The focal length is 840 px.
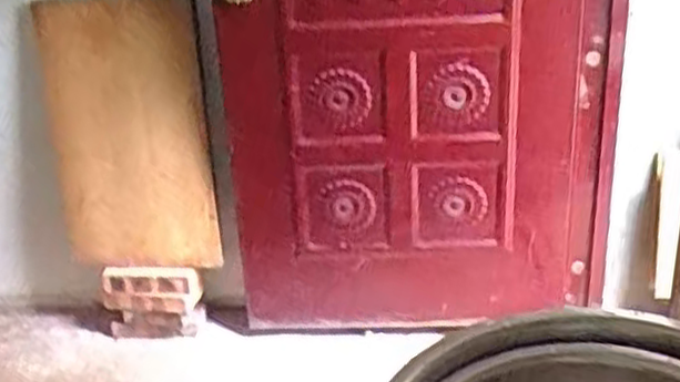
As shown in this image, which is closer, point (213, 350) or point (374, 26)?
point (374, 26)

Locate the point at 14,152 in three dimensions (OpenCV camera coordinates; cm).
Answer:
(-71.5, -8.5, 186.3)

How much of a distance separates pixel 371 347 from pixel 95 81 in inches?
33.23

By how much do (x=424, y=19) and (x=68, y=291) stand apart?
1.028 metres

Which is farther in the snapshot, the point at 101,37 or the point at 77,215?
the point at 77,215

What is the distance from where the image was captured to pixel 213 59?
5.437 ft

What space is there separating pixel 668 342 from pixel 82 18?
1.344 m

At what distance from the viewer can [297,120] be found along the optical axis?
68.39 inches

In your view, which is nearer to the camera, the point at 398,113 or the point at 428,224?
the point at 398,113

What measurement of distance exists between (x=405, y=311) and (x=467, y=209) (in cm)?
27.8

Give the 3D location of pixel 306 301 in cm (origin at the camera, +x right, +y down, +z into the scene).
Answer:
(-7.5, 25.2, 192.1)

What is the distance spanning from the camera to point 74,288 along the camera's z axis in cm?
195.9

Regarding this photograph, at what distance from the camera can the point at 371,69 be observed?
161.4 centimetres

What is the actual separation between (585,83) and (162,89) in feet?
2.772

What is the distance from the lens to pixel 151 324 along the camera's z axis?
1.947 m

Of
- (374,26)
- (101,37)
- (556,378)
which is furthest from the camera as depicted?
(101,37)

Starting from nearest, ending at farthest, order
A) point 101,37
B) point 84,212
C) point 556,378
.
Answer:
point 556,378, point 101,37, point 84,212

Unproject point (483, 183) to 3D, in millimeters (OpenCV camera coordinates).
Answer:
(314, -17, 1852)

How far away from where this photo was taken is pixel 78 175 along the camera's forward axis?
182.3 centimetres

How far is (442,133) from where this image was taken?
1747 millimetres

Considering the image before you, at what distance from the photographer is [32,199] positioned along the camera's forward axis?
1.894 meters

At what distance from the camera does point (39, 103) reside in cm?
178.5

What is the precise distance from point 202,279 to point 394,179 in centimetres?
50.3
